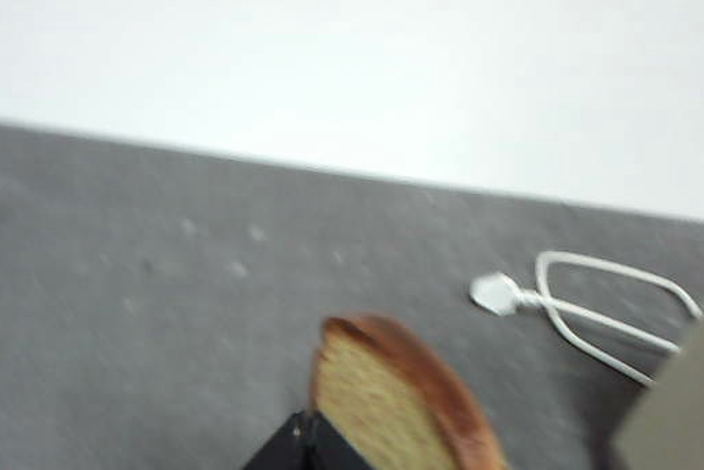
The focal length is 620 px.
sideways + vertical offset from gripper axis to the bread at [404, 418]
1.5 in right; 2.0 in down
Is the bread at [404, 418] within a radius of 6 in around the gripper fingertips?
Yes
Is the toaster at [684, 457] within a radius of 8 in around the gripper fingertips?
No
